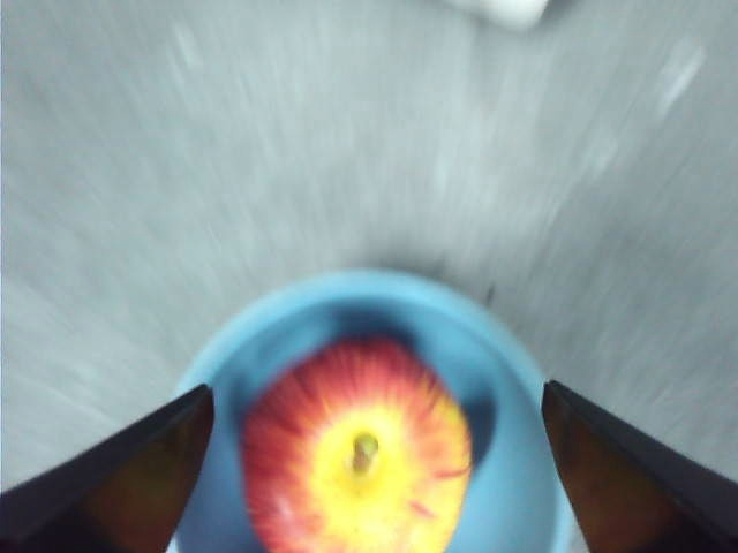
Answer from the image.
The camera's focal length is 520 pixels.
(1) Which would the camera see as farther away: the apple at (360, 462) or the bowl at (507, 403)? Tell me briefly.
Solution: My answer is the bowl.
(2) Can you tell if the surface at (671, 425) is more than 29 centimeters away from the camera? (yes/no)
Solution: No.
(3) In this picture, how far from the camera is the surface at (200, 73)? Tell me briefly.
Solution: I'd estimate 23 centimeters.
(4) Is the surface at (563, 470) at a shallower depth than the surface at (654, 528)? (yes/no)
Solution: No.
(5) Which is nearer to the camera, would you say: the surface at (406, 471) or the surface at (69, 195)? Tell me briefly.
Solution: The surface at (406, 471) is closer to the camera.
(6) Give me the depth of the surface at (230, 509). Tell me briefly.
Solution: Estimated at 17 centimeters.
